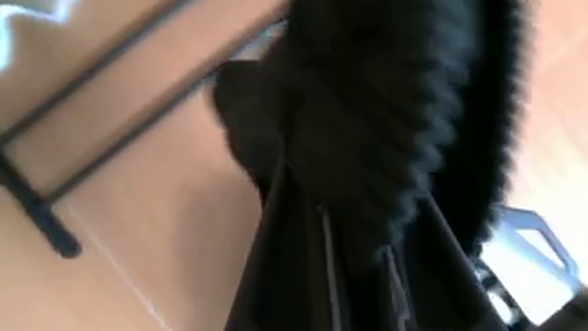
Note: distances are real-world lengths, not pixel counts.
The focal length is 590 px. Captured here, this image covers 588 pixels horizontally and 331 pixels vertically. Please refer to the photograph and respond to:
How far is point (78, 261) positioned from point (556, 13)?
1229 millimetres

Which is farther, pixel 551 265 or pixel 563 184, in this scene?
pixel 563 184

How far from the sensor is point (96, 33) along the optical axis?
4.334ft

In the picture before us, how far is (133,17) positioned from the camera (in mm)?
1328

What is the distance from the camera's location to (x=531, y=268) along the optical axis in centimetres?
105.2

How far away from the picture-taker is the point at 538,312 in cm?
104.4

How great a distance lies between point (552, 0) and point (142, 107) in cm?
98.1

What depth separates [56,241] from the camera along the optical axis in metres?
1.247

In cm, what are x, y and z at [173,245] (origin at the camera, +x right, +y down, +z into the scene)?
(-26.4, 17.6, 128.9)

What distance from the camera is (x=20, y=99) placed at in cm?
130.0

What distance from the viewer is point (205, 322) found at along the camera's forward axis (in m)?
1.278

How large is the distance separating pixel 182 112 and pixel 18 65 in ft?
1.231

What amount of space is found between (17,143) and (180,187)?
1.213 feet

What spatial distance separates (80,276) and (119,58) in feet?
1.594

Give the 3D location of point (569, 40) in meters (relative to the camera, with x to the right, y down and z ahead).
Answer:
(0.645, -0.293, 1.379)

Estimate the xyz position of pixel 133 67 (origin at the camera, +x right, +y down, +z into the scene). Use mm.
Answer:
(-355, -217, 1315)

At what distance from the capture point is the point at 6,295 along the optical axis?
49.55 inches

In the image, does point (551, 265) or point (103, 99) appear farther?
point (103, 99)

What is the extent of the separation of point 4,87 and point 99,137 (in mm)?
238

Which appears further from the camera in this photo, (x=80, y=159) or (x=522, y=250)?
(x=80, y=159)

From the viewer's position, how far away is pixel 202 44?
1328 mm
